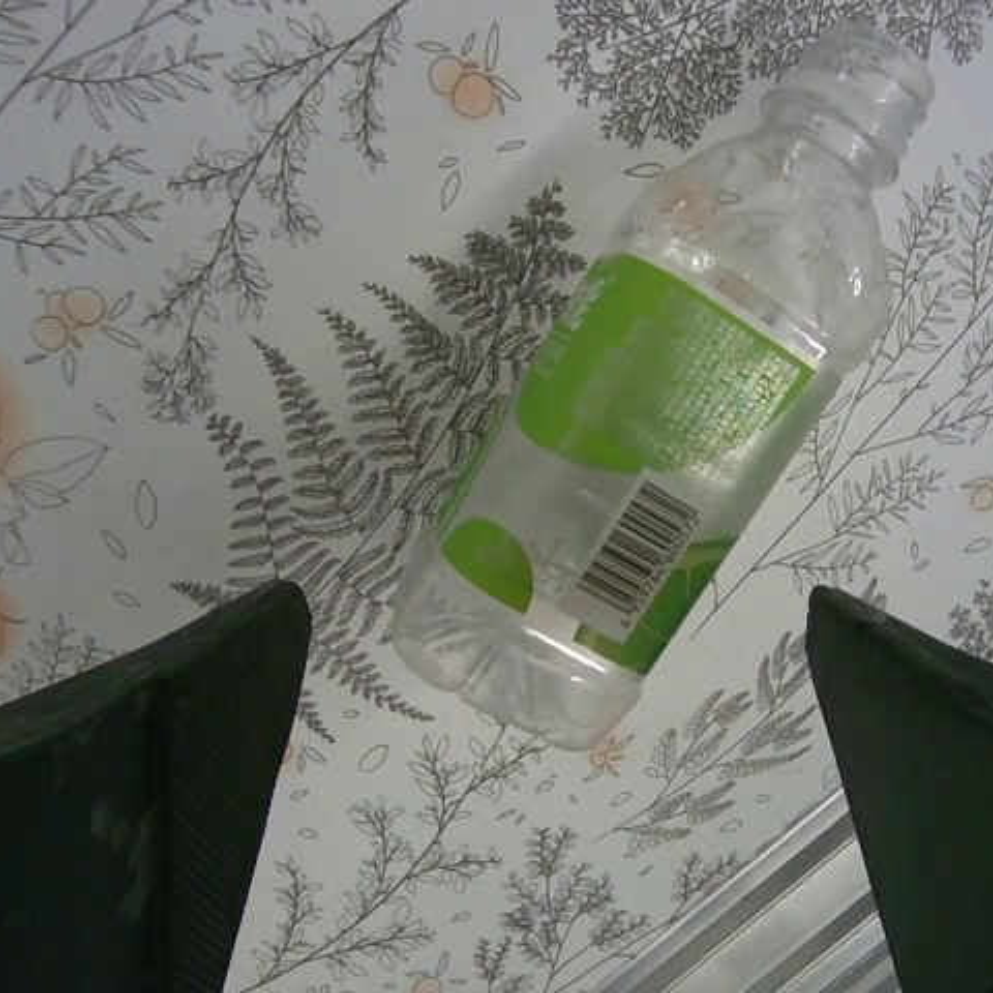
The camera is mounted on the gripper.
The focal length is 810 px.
- I want to know how far the green-labelled bottle at (658, 404) is from the camera. Use centimetres.
- 15.5 cm
- Give the horizontal offset in the image from the fingertips to the green-labelled bottle at (658, 404). Use centimetres.
- Right by 2.0 cm
